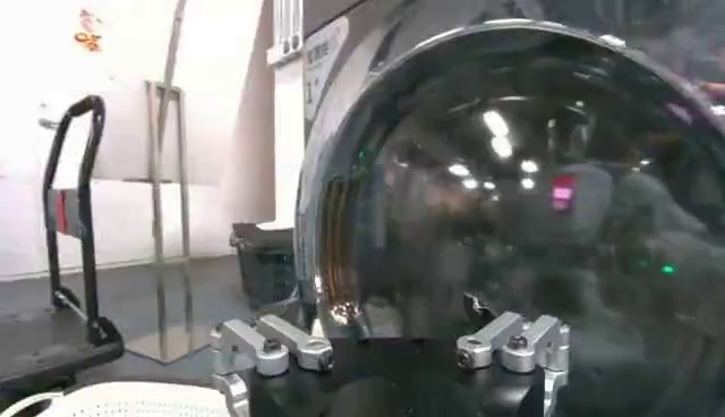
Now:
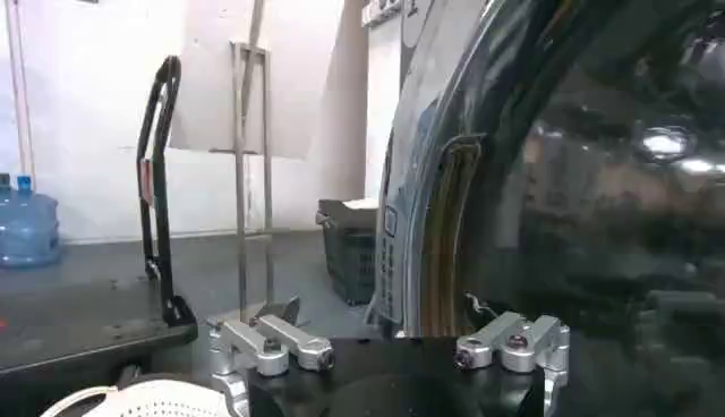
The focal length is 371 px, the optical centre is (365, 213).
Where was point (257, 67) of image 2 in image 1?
[172, 103]
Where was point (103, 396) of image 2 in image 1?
[49, 401]
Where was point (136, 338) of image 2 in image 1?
[62, 360]
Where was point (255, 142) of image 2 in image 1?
[171, 171]
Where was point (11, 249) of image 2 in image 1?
out of view
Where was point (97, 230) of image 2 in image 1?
out of view
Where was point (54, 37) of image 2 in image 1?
out of view
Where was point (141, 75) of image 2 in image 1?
[22, 98]
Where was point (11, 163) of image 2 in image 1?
out of view
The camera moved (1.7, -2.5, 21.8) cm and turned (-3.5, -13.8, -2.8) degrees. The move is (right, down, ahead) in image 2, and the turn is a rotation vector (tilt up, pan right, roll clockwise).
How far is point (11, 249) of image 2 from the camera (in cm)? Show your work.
Match in image 1: out of view, so can't triangulate
Depth by eye ≈ 203.0 cm
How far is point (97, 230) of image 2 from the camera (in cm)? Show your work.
Match in image 1: out of view, so can't triangulate
Depth by eye ≈ 260.9 cm
